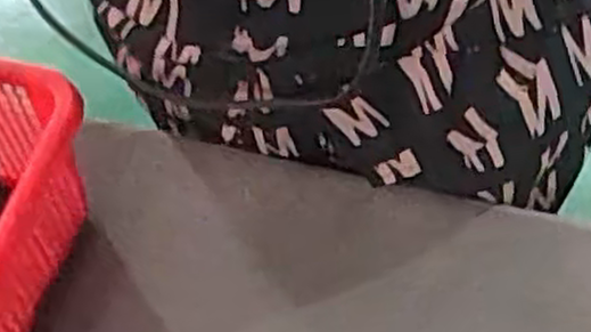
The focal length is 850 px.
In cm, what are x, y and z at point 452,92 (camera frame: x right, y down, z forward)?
(8.8, -4.1, 47.5)

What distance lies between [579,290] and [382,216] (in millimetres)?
137

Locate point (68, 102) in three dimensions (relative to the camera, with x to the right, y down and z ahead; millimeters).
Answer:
(-121, -34, 488)

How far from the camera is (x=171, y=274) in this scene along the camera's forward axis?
555 mm

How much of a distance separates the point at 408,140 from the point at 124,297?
202 mm

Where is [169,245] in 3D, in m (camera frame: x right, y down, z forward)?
(-0.080, 0.052, 0.568)

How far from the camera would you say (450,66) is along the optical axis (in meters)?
0.47

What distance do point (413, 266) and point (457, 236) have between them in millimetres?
34

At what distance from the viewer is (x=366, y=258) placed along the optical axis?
553 mm

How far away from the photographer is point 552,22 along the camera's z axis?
41.5 centimetres

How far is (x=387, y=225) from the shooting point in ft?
1.83

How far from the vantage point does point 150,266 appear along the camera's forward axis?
22.01 inches

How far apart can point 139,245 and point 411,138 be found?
0.636 feet

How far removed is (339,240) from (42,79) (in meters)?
0.20

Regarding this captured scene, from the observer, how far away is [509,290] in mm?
519

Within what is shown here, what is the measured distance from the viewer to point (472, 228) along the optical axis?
544 millimetres

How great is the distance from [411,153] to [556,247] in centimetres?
11.2

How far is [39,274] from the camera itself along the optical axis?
1.740ft
